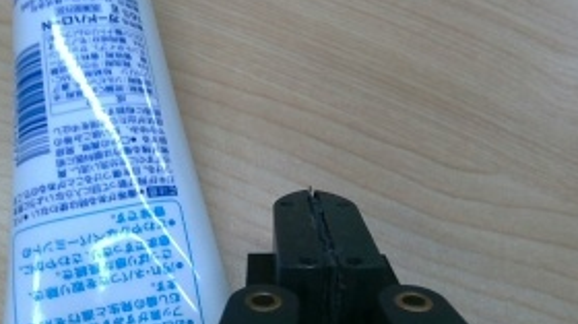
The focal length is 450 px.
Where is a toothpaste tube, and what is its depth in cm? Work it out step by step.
Pixel: (83, 147)
Edge pixels: (13, 197), (204, 207)
Apparent size = √((204 - 13)² + (207 - 197)²) = 191 px
True size ≈ 4.6 cm
Distance from the camera = focal length · true size / apparent size = 450 · 4.6 / 191 = 10.8 cm
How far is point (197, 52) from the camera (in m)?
0.16
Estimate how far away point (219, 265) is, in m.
0.11
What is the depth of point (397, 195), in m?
0.14
